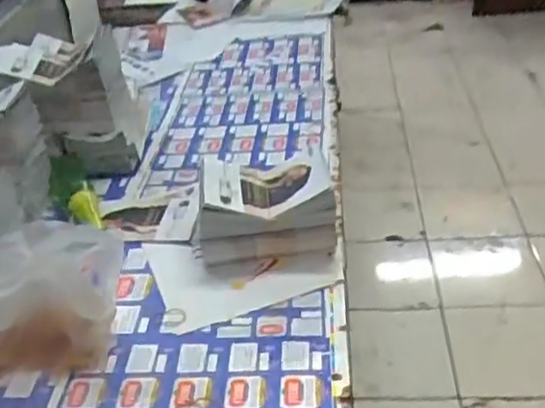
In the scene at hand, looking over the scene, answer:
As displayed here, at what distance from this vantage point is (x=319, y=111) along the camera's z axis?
1.230m

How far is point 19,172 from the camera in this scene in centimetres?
97.2

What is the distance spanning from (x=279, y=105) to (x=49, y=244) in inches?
26.58

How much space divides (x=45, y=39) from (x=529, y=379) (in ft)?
4.382

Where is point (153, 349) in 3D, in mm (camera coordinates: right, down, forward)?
(-139, 170, 749)

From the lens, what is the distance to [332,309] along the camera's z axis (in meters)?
0.785

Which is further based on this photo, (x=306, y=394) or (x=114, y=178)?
(x=114, y=178)

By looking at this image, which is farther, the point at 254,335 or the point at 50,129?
the point at 50,129

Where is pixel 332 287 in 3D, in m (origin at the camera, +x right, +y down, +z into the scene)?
(0.077, 0.107, 0.821)

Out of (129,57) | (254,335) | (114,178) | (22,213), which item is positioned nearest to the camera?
(254,335)

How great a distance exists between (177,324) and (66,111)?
380mm

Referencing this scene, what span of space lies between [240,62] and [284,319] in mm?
805

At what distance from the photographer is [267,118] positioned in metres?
1.222

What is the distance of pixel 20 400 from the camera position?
2.303ft

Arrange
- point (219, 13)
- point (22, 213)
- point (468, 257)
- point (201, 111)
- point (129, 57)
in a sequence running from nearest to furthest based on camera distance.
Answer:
point (22, 213)
point (201, 111)
point (129, 57)
point (219, 13)
point (468, 257)

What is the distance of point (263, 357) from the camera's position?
72.7cm

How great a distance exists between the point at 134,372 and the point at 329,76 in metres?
0.813

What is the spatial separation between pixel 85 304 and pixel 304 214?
1.008 feet

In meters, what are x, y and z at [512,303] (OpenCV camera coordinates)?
(0.647, 0.269, 1.739)

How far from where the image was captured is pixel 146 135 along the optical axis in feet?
3.863

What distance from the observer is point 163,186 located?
42.20 inches

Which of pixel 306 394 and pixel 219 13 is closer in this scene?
pixel 306 394

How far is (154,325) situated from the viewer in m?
0.784
